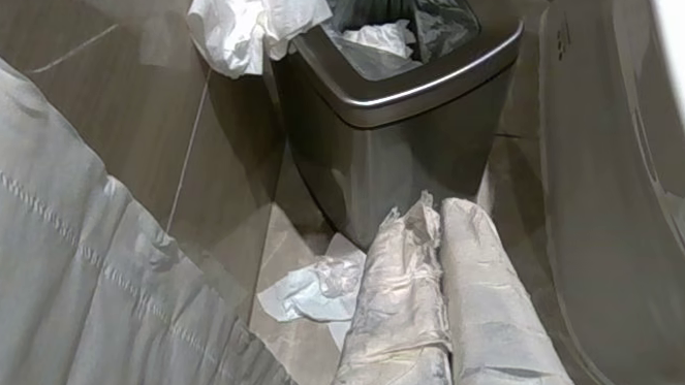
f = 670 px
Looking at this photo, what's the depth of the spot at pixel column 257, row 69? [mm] The depth is 559 mm.
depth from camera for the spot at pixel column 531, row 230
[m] Estimated at 0.771 m.
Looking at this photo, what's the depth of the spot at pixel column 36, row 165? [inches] Roughly 6.1 in from the viewpoint.
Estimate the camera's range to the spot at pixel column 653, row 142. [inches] Approximately 16.0 in.
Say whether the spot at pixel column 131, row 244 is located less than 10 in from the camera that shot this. Yes.
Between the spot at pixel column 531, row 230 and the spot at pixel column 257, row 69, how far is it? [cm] Roughly 38.2 cm in a straight line.
